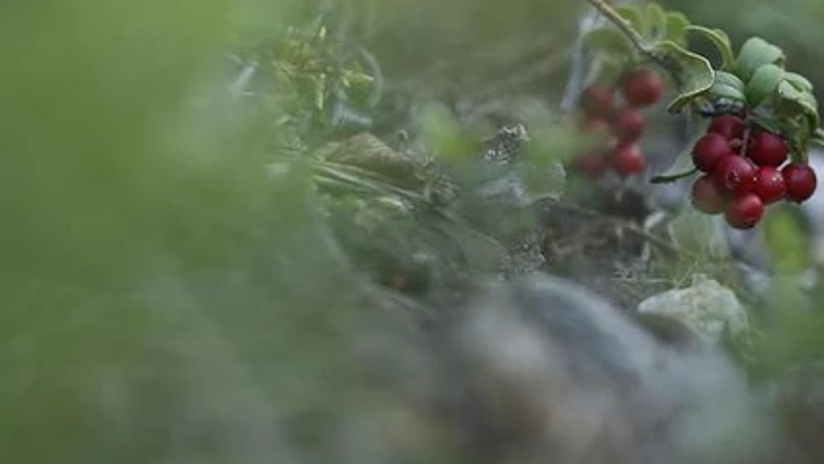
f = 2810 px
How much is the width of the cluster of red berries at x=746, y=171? Side to side, the width of the cluster of red berries at x=746, y=171 is about 3.0cm.
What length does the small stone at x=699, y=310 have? The span of the small stone at x=699, y=310 along its longest direction is 2.4cm.
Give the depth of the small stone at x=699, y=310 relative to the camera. Along the camera's viewing axis, the small stone at x=699, y=310 is 60.8cm out.
